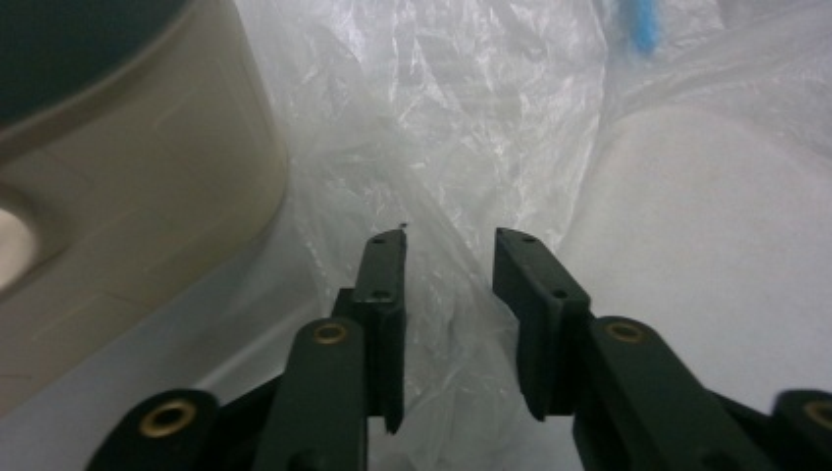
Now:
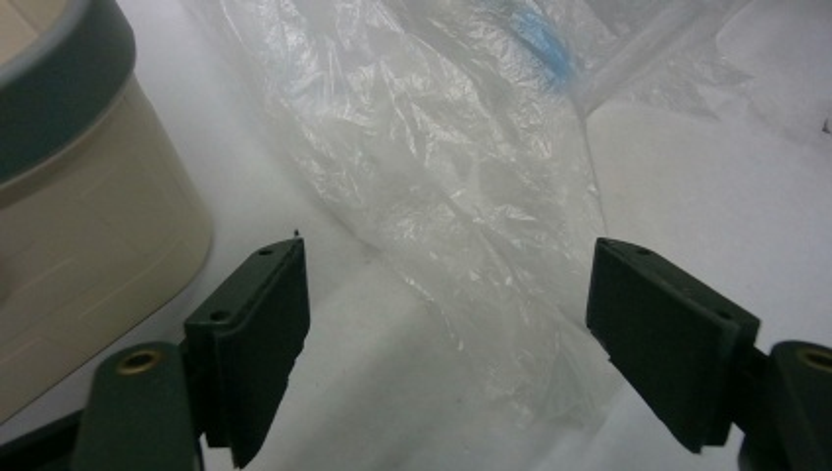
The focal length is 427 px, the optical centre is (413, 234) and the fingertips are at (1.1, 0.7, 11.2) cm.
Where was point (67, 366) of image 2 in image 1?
[129, 320]
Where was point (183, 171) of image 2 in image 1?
[264, 97]
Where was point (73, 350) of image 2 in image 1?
[136, 304]
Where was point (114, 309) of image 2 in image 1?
[181, 263]
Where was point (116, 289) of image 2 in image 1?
[185, 242]
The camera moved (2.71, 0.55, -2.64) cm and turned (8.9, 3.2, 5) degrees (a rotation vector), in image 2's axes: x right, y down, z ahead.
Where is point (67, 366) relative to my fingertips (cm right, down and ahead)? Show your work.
Same point in image 1: (129, 320)
Lens distortion: small
With the camera's turn undone = (129, 320) rotated by (-8.9, -3.2, -5) degrees = (90, 425)
Parallax in y = 425 - 366 = 59 px
Pixels from centre = 425 - 234 = 191 px
Depth = (focal length * move down - pixels from centre * move ahead) / parallax = (427 * 0.55 - 191 * (-2.64)) / 59 = (234.85 - (-504.24)) / 59 = 739.09 / 59 = 12.5 cm
Right of the camera ~ -10.3 cm
Down from the camera ~ 3.9 cm
Offset = (right, down, depth) - fingertips = (-10.3, 3.9, 12.5) - (1.1, 0.7, 11.2) = (-11.4, 3.2, 1.3) cm
If I closed now, would that point be between the fingertips? no
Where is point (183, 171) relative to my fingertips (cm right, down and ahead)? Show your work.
Same point in image 1: (264, 97)
Lens distortion: small
With the camera's turn undone = (264, 97) rotated by (-8.9, -3.2, -5) degrees = (234, 179)
Parallax in x = 234 - 183 = 51 px
Pixels from centre = 234 - 413 = -179 px
Depth = (focal length * move right - pixels from centre * move ahead) / parallax = (427 * 2.71 - (-179) * (-2.64)) / 51 = (1157.17 - 472.56) / 51 = 684.61 / 51 = 13.4 cm
Right of the camera = (x - centre x) * depth / focal length = (183 - 413) * 13.4 / 427 = -7.2 cm
Down from the camera = (y - centre y) * depth / focal length = (171 - 234) * 13.4 / 427 = -2.0 cm
Offset = (right, down, depth) - fingertips = (-7.2, -2.0, 13.4) - (1.1, 0.7, 11.2) = (-8.3, -2.7, 2.2) cm
If I closed now, would that point be between the fingertips? no
